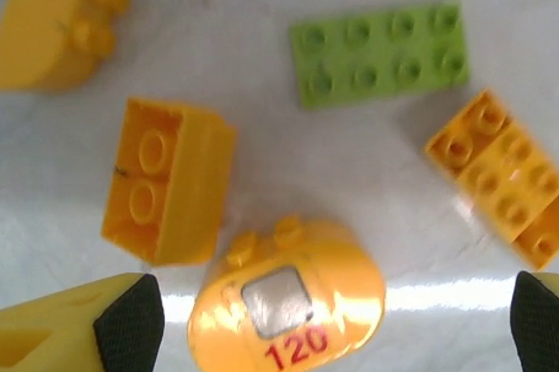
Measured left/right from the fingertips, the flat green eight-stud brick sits 1.6cm right.
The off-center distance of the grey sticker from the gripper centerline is 1.5cm left.
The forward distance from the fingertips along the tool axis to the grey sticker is 4.1cm.
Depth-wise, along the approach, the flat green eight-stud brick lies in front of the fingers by 9.8cm.
